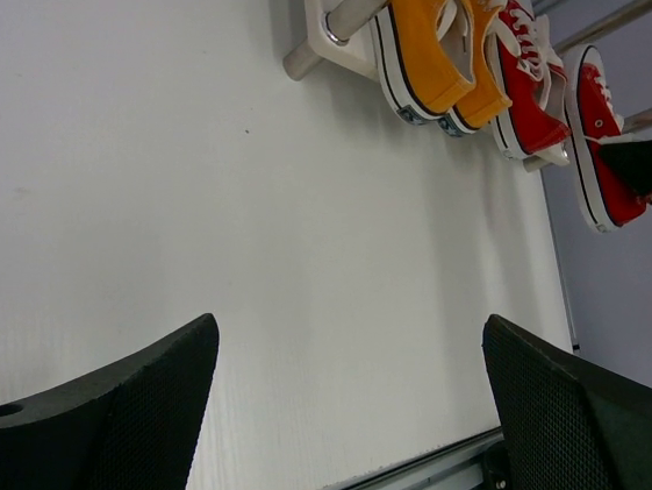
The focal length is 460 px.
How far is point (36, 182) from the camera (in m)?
0.267
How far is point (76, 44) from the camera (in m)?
0.298
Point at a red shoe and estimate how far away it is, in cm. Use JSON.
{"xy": [610, 203], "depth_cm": 49.5}
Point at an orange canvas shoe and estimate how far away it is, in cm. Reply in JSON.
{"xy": [422, 33], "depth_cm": 38.4}
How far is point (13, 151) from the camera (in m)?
0.262
